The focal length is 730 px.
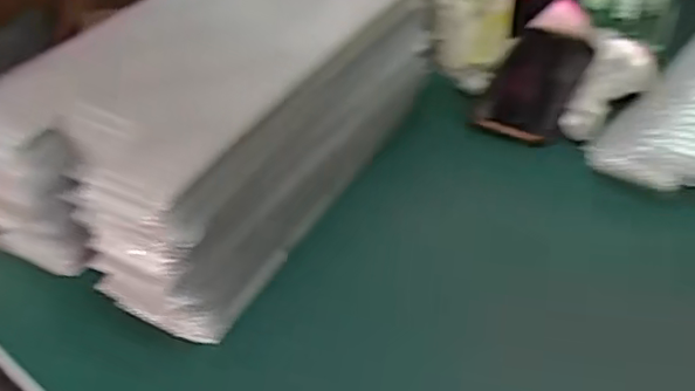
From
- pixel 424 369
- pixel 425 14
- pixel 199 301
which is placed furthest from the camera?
pixel 425 14

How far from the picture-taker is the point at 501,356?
0.563 metres

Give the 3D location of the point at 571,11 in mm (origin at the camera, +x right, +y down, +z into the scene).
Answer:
(227, -187, 736)

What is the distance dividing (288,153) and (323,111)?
0.050 metres

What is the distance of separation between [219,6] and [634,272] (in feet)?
1.356

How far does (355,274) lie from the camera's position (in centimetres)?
58.8

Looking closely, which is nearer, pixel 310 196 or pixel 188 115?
pixel 188 115

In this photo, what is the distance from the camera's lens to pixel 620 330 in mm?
562

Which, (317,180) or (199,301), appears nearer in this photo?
(199,301)

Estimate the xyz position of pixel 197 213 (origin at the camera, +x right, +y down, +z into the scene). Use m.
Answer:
(-0.096, 0.012, 0.464)

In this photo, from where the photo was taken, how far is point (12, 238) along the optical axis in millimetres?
566

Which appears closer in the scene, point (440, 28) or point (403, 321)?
point (403, 321)

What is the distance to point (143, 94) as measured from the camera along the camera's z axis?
20.80 inches

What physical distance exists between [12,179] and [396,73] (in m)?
0.324

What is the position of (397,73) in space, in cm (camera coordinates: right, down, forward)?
(4.4, -10.9, 65.1)

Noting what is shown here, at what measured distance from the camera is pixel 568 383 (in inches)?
21.76

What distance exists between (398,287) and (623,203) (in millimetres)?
200

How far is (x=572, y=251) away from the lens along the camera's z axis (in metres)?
0.593

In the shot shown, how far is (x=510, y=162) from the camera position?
0.653 meters

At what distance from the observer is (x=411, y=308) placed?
57.6 cm

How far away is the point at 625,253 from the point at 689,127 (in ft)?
0.397

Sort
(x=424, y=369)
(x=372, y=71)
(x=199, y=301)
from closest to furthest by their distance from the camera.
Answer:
(x=199, y=301)
(x=424, y=369)
(x=372, y=71)

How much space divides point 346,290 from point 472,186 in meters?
0.152
